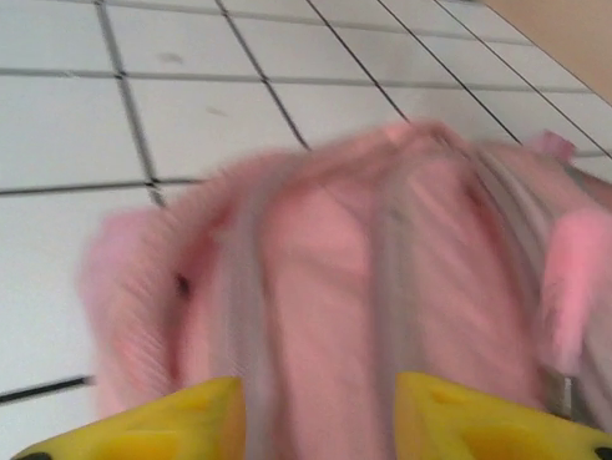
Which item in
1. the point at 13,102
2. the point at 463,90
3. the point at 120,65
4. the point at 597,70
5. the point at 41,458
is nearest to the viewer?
the point at 41,458

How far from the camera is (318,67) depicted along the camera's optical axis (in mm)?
391

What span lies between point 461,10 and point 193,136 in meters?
0.46

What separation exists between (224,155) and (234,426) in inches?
8.48

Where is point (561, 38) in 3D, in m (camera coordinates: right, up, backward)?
(0.316, 0.238, -0.599)

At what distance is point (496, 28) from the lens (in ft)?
1.96

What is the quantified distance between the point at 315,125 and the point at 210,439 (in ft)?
0.93

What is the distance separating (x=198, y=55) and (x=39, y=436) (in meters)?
0.27

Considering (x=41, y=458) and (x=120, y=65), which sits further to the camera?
(x=120, y=65)

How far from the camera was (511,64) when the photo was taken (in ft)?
1.72

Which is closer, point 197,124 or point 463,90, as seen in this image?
point 197,124

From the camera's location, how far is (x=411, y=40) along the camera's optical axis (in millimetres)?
489

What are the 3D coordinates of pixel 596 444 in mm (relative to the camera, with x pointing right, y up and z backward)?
(38, -28, -64)

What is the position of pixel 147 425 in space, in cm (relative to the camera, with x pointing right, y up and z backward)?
(-2.3, -2.9, -7.2)

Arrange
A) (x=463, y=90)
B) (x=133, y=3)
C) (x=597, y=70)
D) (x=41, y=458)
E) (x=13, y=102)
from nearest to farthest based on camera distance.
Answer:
(x=41, y=458), (x=13, y=102), (x=133, y=3), (x=463, y=90), (x=597, y=70)

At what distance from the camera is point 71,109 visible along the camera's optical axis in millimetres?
274

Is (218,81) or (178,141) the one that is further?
(218,81)

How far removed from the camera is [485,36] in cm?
56.0

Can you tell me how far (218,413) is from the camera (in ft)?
0.25

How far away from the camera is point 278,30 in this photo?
0.42 meters

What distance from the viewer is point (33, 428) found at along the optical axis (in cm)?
16.3

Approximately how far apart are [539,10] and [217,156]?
0.54 metres

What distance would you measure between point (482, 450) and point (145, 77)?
303 mm
